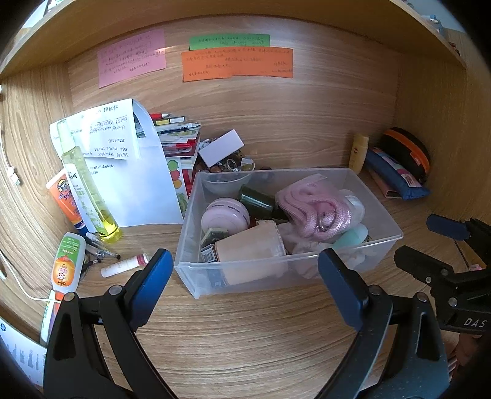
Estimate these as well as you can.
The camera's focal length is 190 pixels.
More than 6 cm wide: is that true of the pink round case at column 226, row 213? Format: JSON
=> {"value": false}
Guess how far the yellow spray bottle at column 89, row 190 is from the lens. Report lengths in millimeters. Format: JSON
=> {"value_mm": 208}
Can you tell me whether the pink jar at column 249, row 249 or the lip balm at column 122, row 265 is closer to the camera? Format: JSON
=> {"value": "pink jar"}
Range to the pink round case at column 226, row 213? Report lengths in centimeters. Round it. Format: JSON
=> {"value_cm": 22}
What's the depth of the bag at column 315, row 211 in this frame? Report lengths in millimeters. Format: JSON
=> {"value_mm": 206}
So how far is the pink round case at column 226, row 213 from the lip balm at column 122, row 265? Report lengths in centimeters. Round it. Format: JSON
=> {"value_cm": 17}
